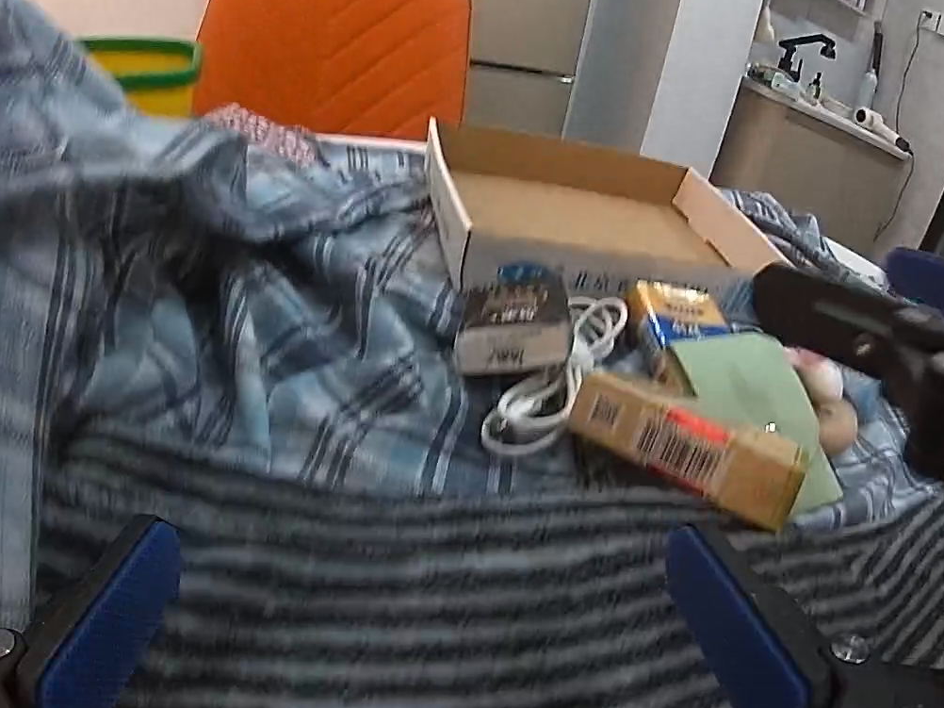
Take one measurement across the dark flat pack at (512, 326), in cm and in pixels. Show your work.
Real span: about 4.7 cm
Opposite edges: (458, 337), (570, 316)
Span in pixels = sqrt((570 - 458)^2 + (337 - 316)^2) = 114 px
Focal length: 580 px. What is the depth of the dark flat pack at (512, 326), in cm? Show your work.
Distance = focal length * real span / span in pixels = 580 * 4.7 / 114 = 23.9 cm
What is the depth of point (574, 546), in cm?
14.9
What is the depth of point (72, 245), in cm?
11.0
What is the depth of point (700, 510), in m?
0.164
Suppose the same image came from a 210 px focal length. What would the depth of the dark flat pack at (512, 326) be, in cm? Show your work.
Distance = focal length * real span / span in pixels = 210 * 4.7 / 114 = 8.7 cm
